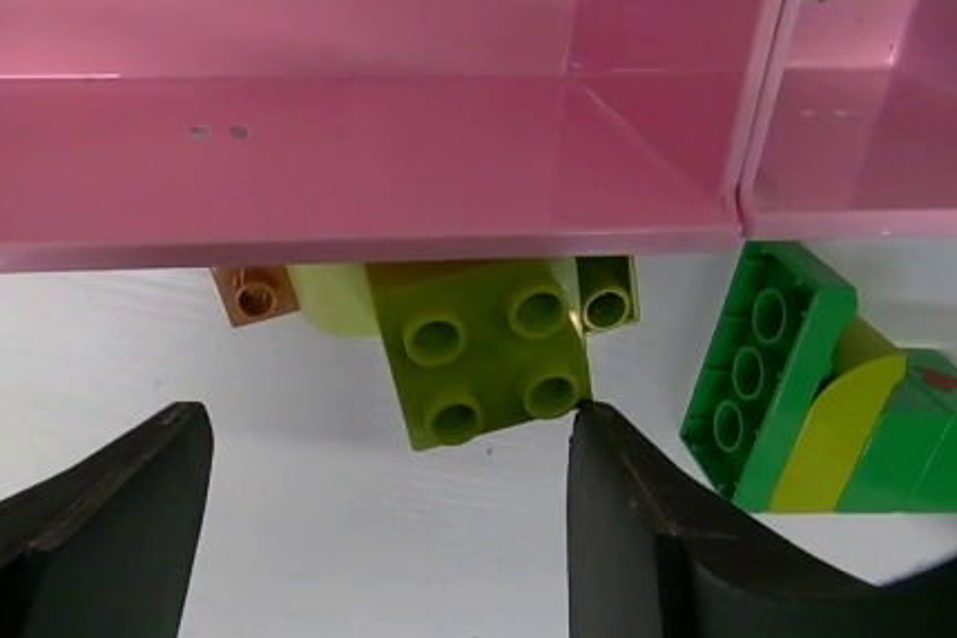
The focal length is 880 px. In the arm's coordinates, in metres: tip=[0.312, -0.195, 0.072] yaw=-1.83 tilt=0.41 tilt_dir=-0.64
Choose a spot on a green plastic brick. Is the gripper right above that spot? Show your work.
Green plastic brick: pixel (788, 308)
Going straight down, the gripper lands at: (333, 321)
Gap right in the image ≈ 0.103 m
Gap up in the image ≈ -0.005 m
Image right, in the arm's axes = (cos(yaw), sin(yaw)) = (cos(-1.83), sin(-1.83)) = (-0.256, -0.967)
Image up, in the arm's axes = (-sin(yaw), cos(yaw)) = (0.967, -0.256)
Move = gap right × image right + gap up × image up = 0.103 × (-0.256, -0.967) + (-0.005) × (0.967, -0.256) = (-0.031, -0.098) m
Goal = tip + move = (0.312, -0.195) + (-0.031, -0.098) = (0.281, -0.293) m
Length of the move = √((-0.031)² + (-0.098)²) = 0.103 m
Lined up (within 0.02 m)? 0.103 ≥ 0.02, so no
